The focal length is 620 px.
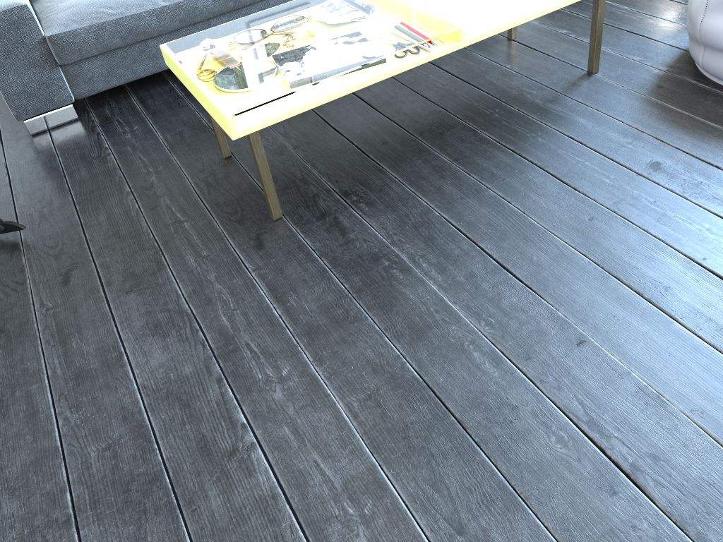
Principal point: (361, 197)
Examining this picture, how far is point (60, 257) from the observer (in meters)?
1.79

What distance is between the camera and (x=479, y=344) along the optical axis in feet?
4.38

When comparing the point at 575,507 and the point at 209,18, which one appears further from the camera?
the point at 209,18

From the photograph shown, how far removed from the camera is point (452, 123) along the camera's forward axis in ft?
6.78

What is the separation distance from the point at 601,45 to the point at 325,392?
1.55m

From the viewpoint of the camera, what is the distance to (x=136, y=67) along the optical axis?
2.50 metres

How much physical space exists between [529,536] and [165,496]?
0.66m

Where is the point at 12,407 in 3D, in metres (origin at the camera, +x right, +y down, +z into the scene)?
(-0.78, 0.47, 1.38)

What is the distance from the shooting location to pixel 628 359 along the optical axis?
1258mm

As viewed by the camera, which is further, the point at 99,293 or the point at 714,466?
the point at 99,293

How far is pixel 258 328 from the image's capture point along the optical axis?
4.81ft

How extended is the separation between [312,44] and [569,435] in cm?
1049

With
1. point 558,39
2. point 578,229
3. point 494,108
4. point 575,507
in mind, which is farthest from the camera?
point 558,39

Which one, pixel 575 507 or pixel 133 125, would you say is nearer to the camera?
pixel 575 507

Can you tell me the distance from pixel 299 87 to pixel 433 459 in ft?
33.4

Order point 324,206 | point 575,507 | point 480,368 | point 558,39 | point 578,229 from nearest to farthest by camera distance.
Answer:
point 575,507 < point 480,368 < point 578,229 < point 324,206 < point 558,39

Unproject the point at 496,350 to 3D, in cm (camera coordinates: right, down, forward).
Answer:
(29, 33, 132)

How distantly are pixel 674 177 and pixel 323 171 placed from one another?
3.30ft

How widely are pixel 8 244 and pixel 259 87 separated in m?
9.37

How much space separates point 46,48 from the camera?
230cm

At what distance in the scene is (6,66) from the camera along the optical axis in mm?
2257

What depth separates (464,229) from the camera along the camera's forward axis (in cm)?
164

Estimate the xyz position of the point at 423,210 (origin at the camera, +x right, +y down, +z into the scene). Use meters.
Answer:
(0.17, 0.04, 1.72)
